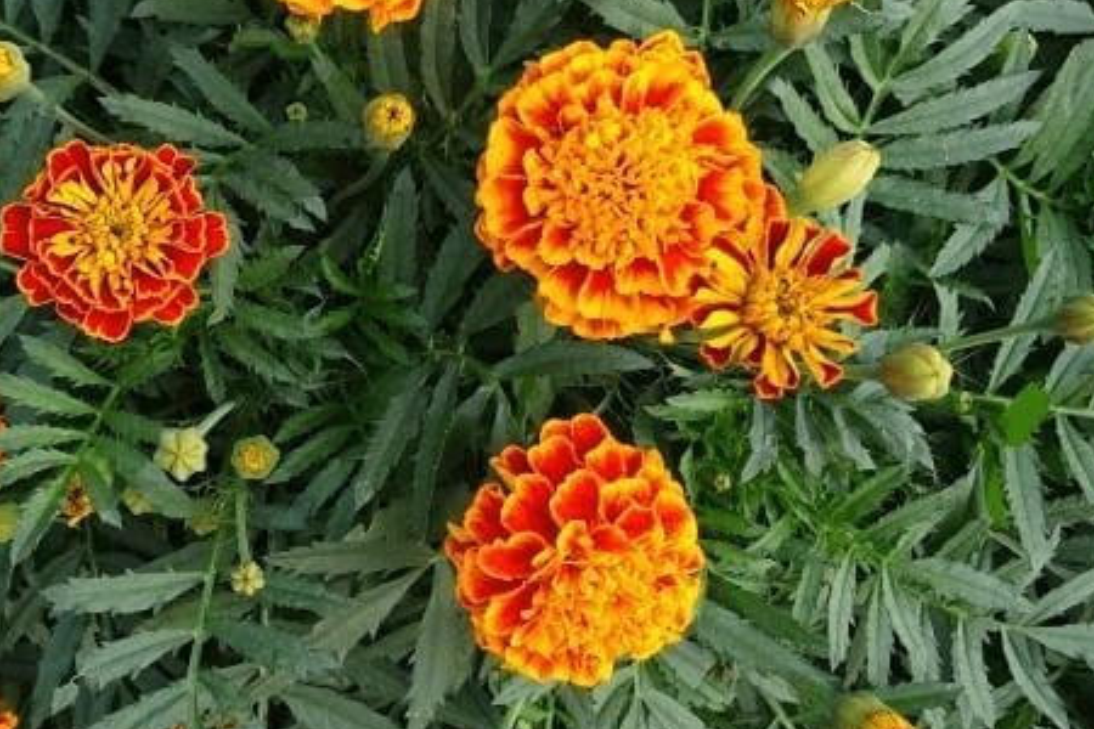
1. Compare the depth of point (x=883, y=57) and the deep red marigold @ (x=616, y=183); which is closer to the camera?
The deep red marigold @ (x=616, y=183) is closer to the camera.
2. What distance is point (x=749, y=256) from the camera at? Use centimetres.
40.6cm or so.
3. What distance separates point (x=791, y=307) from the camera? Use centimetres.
The depth is 40.2cm.
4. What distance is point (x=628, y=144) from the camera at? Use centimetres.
It's about 39.3cm away.
